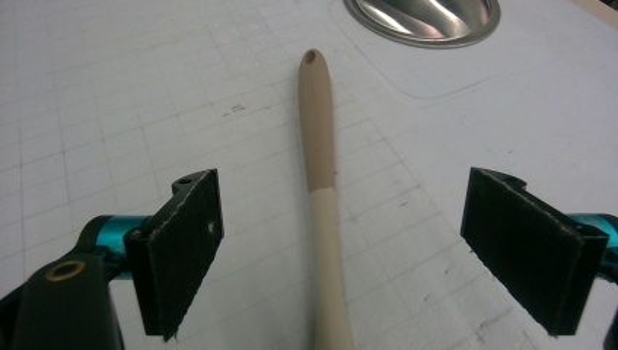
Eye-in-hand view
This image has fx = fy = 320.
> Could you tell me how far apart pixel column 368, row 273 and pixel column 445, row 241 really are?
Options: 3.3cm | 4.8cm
4.8cm
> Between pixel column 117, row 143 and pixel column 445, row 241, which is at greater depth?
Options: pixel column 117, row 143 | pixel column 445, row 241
pixel column 117, row 143
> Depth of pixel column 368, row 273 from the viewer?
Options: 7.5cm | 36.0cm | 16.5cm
16.5cm
